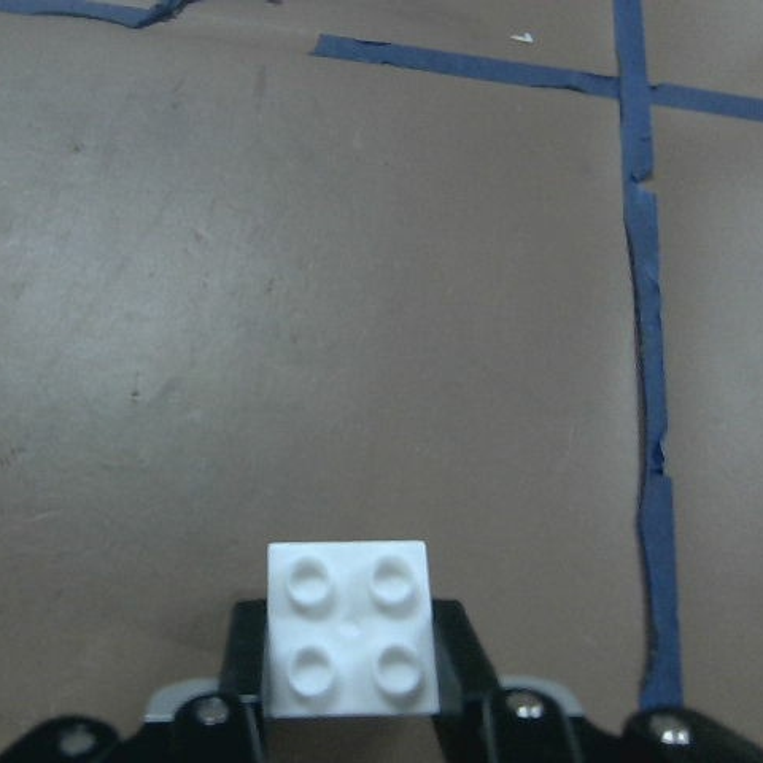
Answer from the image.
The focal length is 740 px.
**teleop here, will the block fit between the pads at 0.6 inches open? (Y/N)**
N

